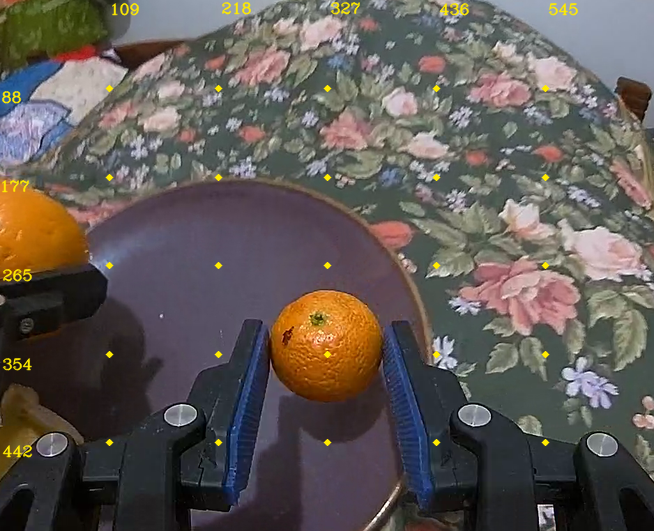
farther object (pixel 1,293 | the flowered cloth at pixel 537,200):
the flowered cloth at pixel 537,200
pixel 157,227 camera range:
208 millimetres
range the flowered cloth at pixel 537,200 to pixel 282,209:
170 millimetres
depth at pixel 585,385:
157 millimetres
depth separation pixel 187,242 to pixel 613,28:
761 millimetres
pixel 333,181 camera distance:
306 millimetres
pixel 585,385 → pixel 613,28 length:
1363 millimetres
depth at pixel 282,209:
200 millimetres
